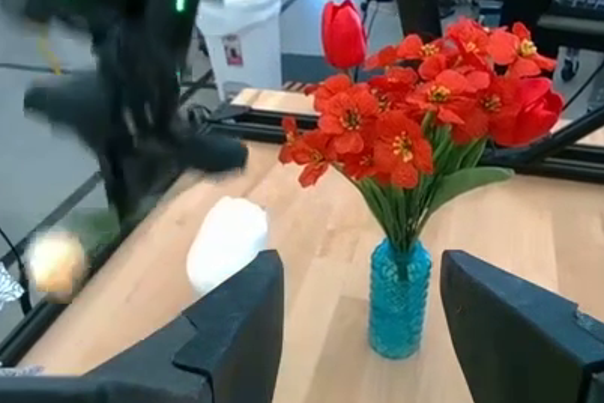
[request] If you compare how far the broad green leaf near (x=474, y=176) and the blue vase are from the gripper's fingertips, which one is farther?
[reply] blue vase
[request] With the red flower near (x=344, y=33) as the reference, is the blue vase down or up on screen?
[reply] down
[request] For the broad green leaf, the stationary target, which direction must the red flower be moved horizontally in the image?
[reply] right
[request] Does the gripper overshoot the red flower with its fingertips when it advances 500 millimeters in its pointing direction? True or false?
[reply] true
